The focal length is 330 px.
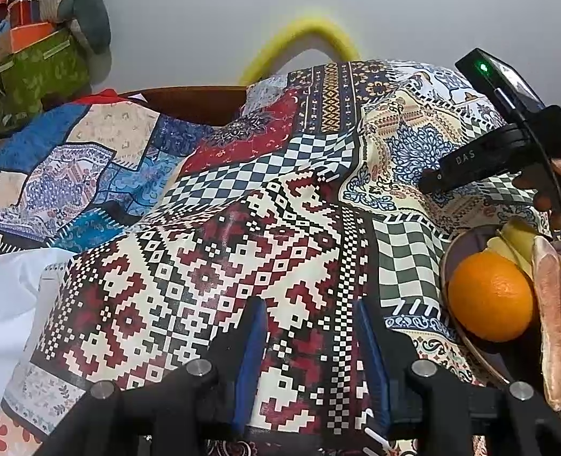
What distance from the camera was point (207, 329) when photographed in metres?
0.184

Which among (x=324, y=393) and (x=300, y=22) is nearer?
(x=324, y=393)

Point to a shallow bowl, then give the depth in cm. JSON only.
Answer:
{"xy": [513, 357], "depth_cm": 16.1}

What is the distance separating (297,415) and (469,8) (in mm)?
1493

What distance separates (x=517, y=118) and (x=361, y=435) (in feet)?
0.763

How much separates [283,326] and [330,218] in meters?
0.098

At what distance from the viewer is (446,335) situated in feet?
0.583

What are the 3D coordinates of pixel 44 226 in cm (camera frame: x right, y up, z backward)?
(-38.4, 0.1, -43.4)

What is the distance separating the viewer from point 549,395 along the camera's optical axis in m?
0.113

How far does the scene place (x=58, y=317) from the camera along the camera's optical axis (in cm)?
17.9

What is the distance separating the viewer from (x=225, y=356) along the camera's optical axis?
0.087 m

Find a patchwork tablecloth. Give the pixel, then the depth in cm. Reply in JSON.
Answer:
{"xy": [217, 252], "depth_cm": 21.0}

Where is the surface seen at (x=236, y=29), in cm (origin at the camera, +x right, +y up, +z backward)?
(-19.1, 78.0, -113.0)

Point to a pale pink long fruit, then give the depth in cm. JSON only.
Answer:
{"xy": [555, 327], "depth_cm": 13.2}

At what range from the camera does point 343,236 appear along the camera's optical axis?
22.9cm

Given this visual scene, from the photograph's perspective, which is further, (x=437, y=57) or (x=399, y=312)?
(x=437, y=57)

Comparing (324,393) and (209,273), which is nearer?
(324,393)

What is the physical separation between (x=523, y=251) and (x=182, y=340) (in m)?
0.260

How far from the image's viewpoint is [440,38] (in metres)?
1.088

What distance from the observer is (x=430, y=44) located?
111.5 cm
